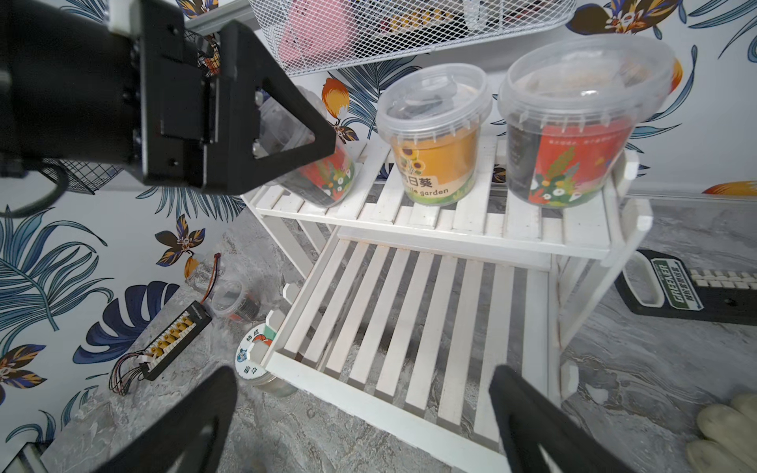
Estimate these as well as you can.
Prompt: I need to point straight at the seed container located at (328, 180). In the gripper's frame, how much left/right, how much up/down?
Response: Left 32 mm, up 28 mm

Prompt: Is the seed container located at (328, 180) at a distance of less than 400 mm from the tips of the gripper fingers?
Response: Yes

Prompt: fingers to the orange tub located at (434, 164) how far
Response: About 121 mm

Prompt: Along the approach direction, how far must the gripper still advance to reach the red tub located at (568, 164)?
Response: About 78 mm

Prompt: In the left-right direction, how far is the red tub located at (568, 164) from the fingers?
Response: Right 105 mm

